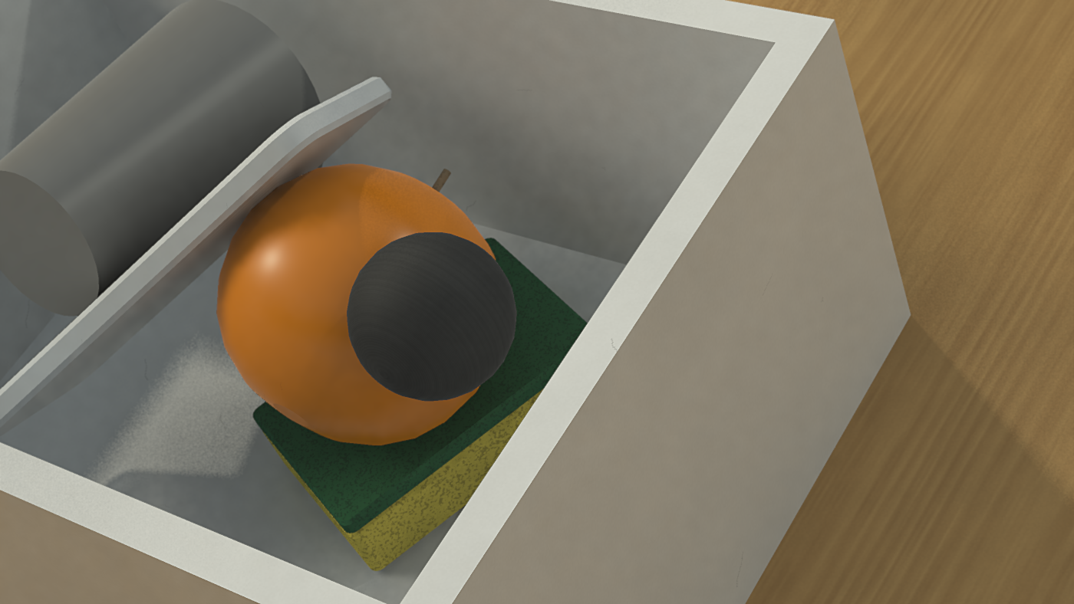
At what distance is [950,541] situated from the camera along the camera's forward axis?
526 mm

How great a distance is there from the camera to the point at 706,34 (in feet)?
1.665

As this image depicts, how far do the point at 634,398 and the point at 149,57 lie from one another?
0.201m

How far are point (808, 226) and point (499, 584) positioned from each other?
14.0cm

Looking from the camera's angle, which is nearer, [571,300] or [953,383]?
[953,383]

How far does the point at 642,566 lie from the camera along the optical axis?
480 millimetres

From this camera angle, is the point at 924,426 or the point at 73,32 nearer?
the point at 924,426

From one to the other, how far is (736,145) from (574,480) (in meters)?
0.094

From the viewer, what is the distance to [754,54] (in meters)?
0.503

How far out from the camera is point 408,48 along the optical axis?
0.592m

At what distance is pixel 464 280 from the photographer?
0.476m

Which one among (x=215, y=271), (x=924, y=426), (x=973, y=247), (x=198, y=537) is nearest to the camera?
(x=198, y=537)

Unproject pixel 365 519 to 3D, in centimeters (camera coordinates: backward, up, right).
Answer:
(-55.7, -6.2, -4.9)

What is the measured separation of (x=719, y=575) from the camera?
1.694 feet

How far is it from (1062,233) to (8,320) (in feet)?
1.160

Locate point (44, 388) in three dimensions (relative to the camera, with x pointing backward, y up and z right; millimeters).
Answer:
(-559, -25, -141)

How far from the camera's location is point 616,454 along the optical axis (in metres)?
0.456
